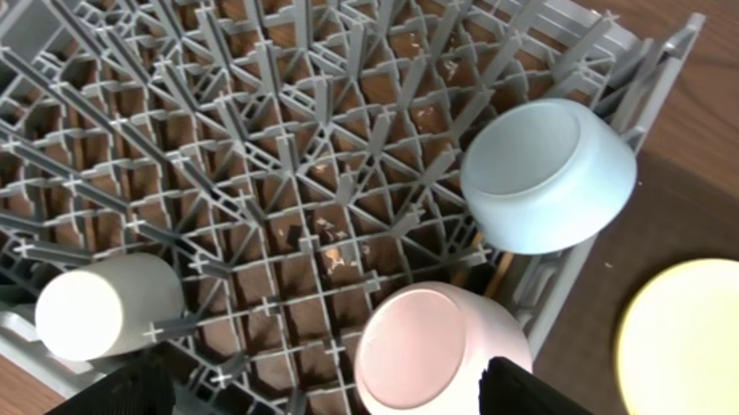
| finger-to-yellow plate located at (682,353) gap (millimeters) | 415 |
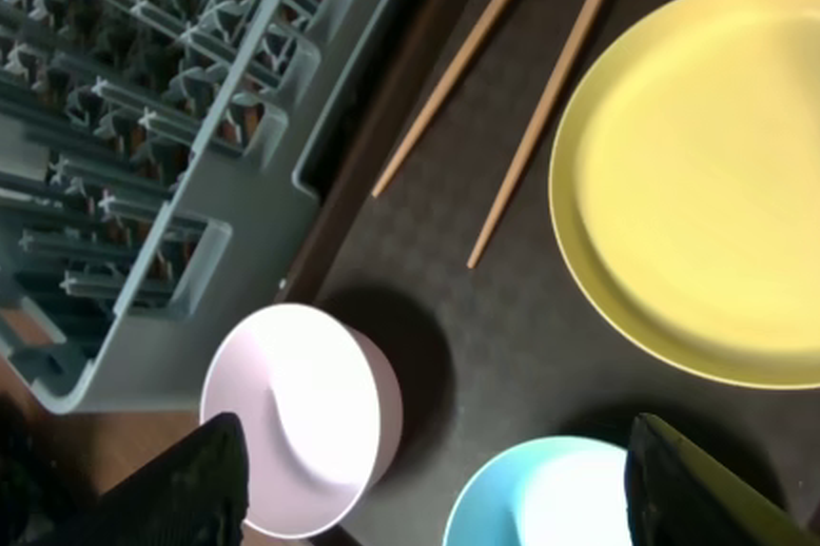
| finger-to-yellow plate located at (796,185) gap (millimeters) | 252 |
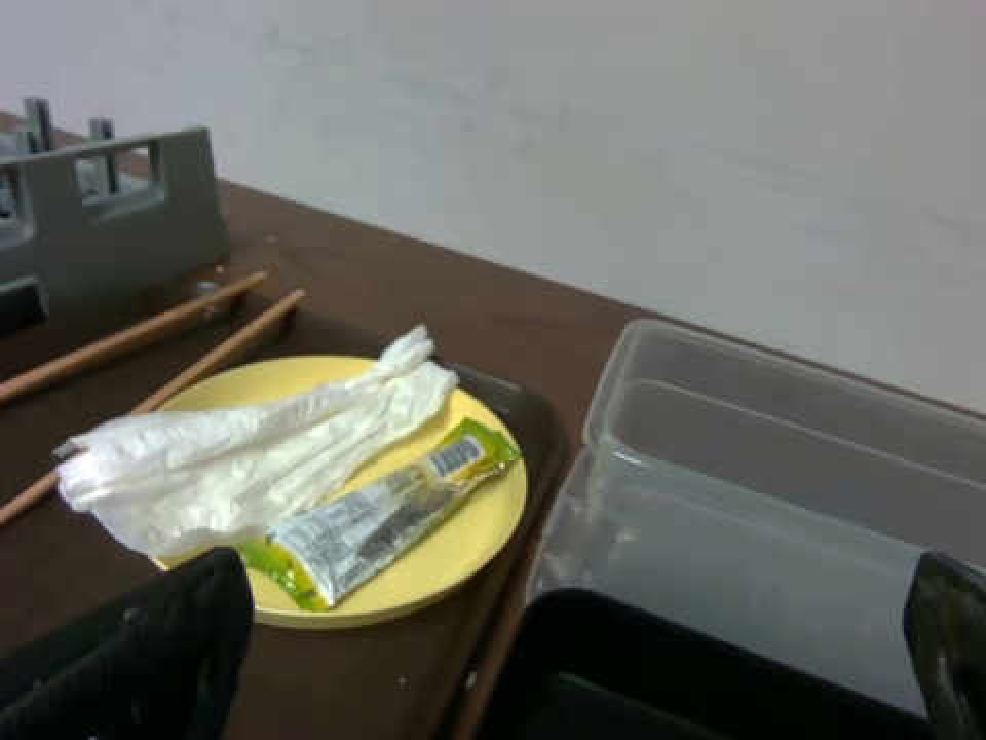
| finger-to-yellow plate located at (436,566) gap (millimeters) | 226 |
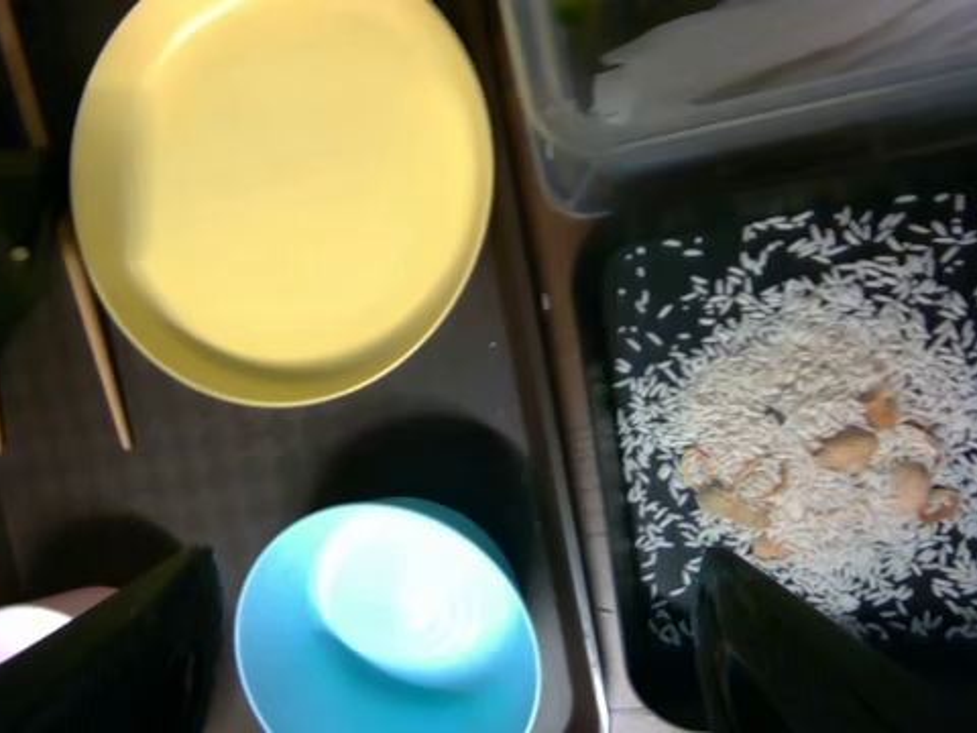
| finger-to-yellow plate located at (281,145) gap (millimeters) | 238 |
